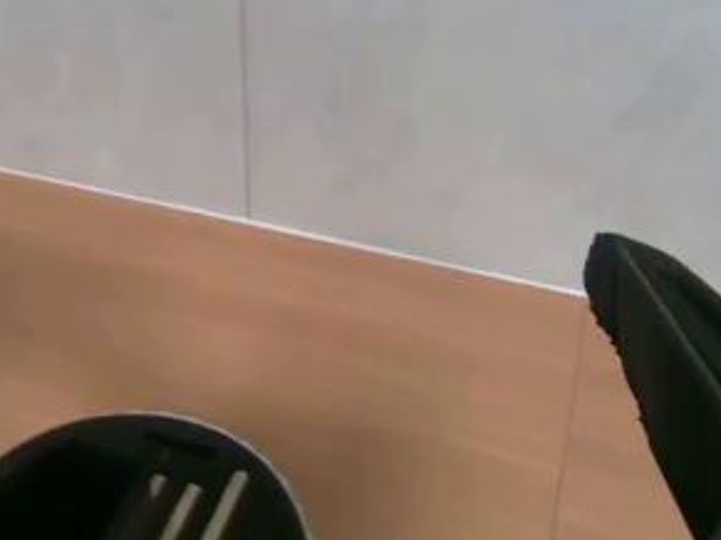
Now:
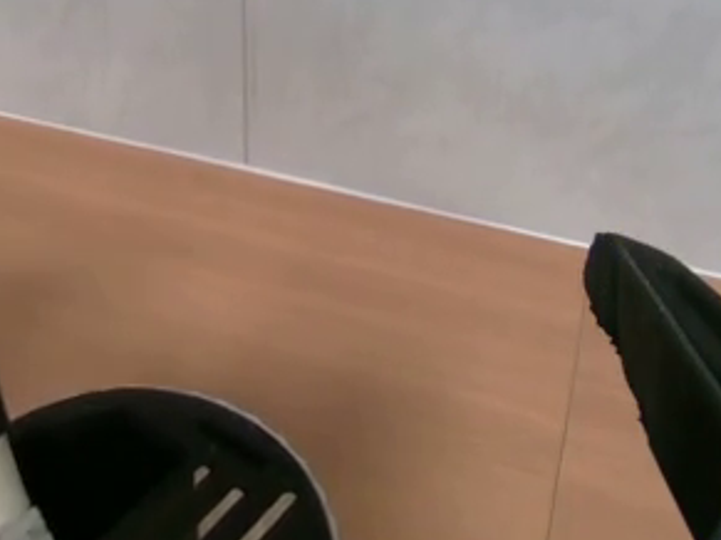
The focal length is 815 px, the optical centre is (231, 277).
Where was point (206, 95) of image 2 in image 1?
[209, 150]
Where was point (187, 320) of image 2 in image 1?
[191, 370]
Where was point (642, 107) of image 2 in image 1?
[629, 159]
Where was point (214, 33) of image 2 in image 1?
[215, 92]
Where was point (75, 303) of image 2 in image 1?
[82, 354]
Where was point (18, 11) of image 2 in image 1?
[28, 72]
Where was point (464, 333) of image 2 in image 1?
[463, 380]
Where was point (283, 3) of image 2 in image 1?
[281, 63]
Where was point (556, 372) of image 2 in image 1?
[553, 418]
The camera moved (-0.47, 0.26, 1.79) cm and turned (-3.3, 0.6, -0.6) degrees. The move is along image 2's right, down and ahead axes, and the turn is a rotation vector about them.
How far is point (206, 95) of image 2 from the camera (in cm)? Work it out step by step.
Same point in image 1: (209, 150)
Lens distortion: small
Without the rotation = (209, 150) rotated by (3.3, -0.6, 0.6) degrees = (202, 101)
Disparity in y = 101 - 95 = 6 px, too small to triangulate
Depth: about 74.1 cm
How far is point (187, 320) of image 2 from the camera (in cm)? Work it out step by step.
Same point in image 1: (191, 370)
Lens distortion: small
Without the rotation = (191, 370) rotated by (3.3, -0.6, 0.6) degrees = (182, 322)
Disparity in x = 182 - 187 = -5 px, too small to triangulate
Depth: about 66.3 cm
